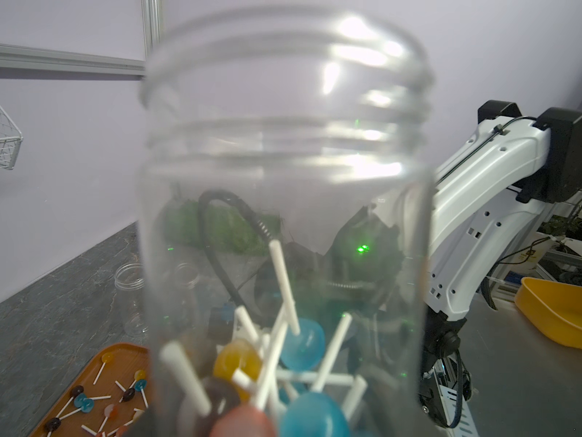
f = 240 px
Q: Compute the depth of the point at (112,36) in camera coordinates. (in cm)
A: ~54.7 cm
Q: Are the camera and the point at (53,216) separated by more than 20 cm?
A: Yes
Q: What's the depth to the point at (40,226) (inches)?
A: ~19.2 in
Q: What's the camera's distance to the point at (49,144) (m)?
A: ~0.473 m
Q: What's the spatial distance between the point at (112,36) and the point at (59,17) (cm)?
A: ~11.7 cm
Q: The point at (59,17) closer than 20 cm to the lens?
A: No
